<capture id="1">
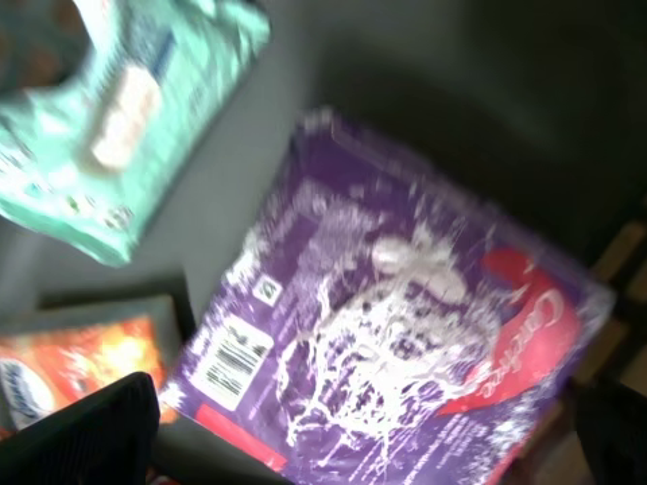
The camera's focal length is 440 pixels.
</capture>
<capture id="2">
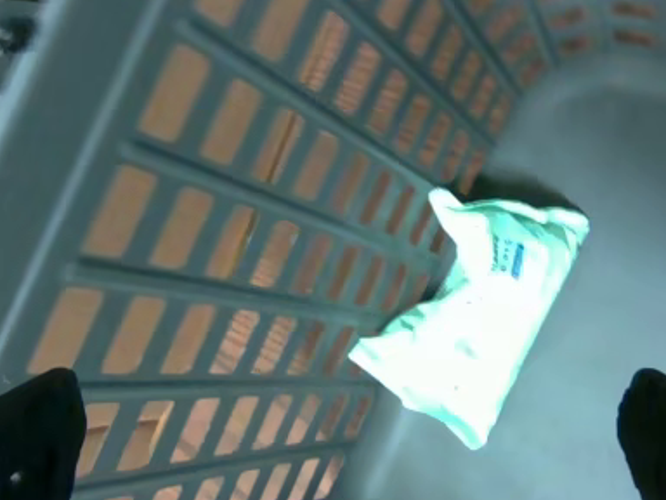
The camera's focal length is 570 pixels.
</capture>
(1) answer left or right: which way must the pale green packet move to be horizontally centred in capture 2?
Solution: Left
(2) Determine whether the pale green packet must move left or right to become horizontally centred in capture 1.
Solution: Right
